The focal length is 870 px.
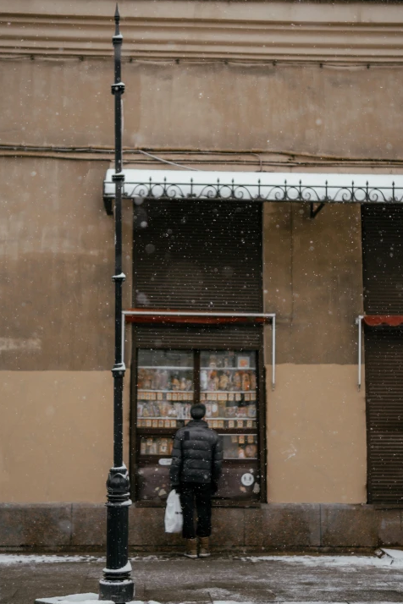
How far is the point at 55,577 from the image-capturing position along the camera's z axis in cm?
1001

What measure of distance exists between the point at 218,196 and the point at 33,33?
3703 millimetres

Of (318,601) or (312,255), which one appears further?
(312,255)

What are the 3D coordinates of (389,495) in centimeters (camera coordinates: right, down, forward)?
(260, 269, 1213)

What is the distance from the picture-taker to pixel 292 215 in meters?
12.4

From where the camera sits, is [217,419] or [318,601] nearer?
[318,601]

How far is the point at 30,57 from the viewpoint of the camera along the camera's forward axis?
40.5ft

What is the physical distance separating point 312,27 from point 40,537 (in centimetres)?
808

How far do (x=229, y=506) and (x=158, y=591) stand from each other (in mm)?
2863

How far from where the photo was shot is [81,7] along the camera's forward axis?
12295mm

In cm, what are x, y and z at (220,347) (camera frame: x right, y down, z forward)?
(27, 63, 1221)

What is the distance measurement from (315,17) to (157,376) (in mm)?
5602

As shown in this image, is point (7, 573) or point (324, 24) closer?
point (7, 573)

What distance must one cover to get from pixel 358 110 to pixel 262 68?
151cm

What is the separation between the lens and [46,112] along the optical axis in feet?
40.4

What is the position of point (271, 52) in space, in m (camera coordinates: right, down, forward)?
(1.00, -3.60, 12.53)

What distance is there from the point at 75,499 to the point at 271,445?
2.77 metres

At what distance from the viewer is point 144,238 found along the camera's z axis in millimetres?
12259

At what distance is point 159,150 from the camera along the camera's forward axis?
12313 mm

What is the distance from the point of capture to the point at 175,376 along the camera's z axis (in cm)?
1224

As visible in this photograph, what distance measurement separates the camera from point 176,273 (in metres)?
12.2
